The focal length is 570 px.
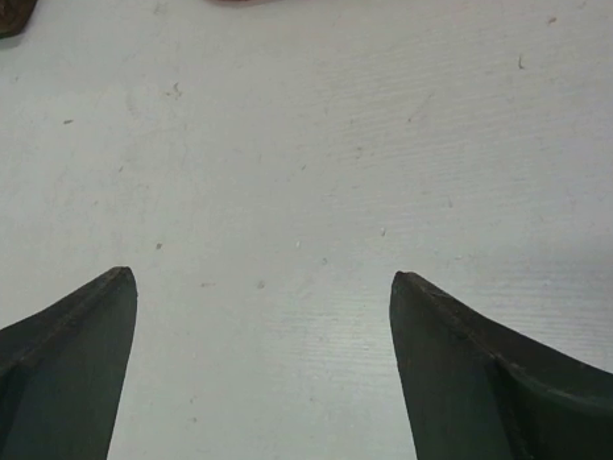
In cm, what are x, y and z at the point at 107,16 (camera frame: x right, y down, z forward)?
(-18.8, -20.2, 52.2)

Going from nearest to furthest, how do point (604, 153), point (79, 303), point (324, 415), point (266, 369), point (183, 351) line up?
1. point (79, 303)
2. point (604, 153)
3. point (324, 415)
4. point (266, 369)
5. point (183, 351)

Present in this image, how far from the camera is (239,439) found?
324 millimetres

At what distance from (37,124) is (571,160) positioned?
457mm

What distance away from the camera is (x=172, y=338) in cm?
36.8

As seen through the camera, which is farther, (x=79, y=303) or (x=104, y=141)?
(x=104, y=141)

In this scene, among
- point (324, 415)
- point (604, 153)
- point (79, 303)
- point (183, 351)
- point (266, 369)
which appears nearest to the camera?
point (79, 303)

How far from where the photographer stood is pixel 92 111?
1.597 feet

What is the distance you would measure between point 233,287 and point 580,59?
23.1 centimetres

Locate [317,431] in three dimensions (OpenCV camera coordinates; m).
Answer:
(0.005, 0.106, 0.304)

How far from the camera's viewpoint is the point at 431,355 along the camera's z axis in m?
0.113

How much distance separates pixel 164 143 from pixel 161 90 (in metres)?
0.051

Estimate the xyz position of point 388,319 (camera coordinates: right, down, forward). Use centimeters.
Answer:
(4.2, 4.7, 30.4)

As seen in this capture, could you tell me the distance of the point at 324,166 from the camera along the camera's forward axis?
0.352 meters

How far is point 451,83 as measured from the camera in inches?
12.91

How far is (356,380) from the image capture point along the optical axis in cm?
30.2

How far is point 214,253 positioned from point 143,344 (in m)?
0.078

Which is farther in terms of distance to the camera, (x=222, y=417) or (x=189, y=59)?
(x=189, y=59)

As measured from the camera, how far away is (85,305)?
11.0 centimetres

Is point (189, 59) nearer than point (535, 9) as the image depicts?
No

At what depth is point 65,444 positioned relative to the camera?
0.097 metres

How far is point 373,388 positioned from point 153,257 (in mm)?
185

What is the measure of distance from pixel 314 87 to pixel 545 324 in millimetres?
202
